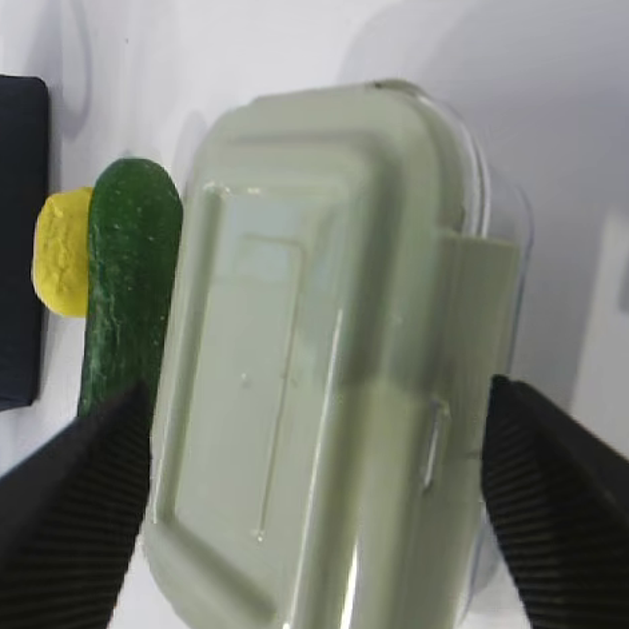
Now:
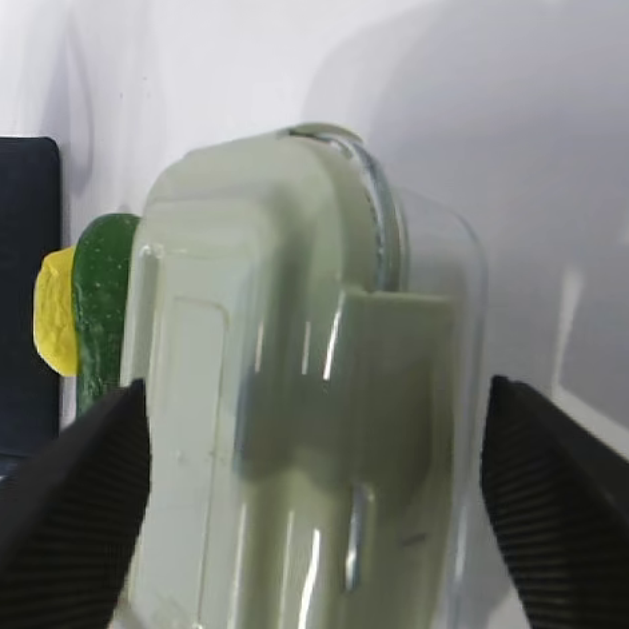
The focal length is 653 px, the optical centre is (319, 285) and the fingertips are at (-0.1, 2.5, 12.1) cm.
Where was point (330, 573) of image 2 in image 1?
[408, 481]
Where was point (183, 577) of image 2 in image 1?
[243, 490]
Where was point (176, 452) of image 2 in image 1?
[241, 375]
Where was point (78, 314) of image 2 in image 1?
[93, 254]
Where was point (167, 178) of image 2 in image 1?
[228, 122]
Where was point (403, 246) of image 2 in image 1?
[486, 195]
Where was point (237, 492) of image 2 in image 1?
[313, 410]
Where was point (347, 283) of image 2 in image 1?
[441, 226]
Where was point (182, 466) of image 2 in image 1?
[247, 388]
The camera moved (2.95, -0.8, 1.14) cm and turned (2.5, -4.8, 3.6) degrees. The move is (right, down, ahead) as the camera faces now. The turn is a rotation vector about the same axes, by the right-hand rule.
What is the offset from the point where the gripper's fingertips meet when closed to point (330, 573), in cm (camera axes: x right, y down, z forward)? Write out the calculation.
Match in image 1: (408, 481)
Lens distortion: small
Corrected for the turn = (408, 481) rotated by (-2.5, 4.8, -3.6) degrees = (480, 508)
Shift in x = 480 - 330 = 150 px
Pixels from centre = 480 - 319 = 161 px
Depth = (focal length * move right - pixels from centre * move ahead) / shift = (653 * 2.95 - 161 * 1.14) / 150 = (1926.35 - 183.54) / 150 = 1742.81 / 150 = 11.6 cm
Right of the camera = (x - centre x) * depth / focal length = (330 - 319) * 11.6 / 653 = 0.2 cm
Down from the camera = (y - centre y) * depth / focal length = (573 - 285) * 11.6 / 653 = 5.1 cm
From the fingertips = (right, down, depth) - fingertips = (0.2, 5.1, 11.6) - (-0.1, 2.5, 12.1) = (0.3, 2.6, -0.5) cm
Would closing now pinch that exact spot? no
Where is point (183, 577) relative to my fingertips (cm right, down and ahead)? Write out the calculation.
Match in image 1: (243, 490)
Lens distortion: small
Corrected for the turn = (243, 490) rotated by (-2.5, 4.8, -3.6) degrees = (311, 523)
Shift in x = 311 - 183 = 128 px
Pixels from centre = 311 - 319 = -8 px
Depth = (focal length * move right - pixels from centre * move ahead) / shift = (653 * 2.95 - (-8) * 1.14) / 128 = (1926.35 - (-9.12)) / 128 = 1935.47 / 128 = 15.1 cm
Right of the camera = (x - centre x) * depth / focal length = (183 - 319) * 15.1 / 653 = -3.1 cm
Down from the camera = (y - centre y) * depth / focal length = (577 - 285) * 15.1 / 653 = 6.8 cm
From the fingertips = (right, down, depth) - fingertips = (-3.1, 6.8, 15.1) - (-0.1, 2.5, 12.1) = (-3.0, 4.3, 3.0) cm
Would closing now pinch that exact spot? no
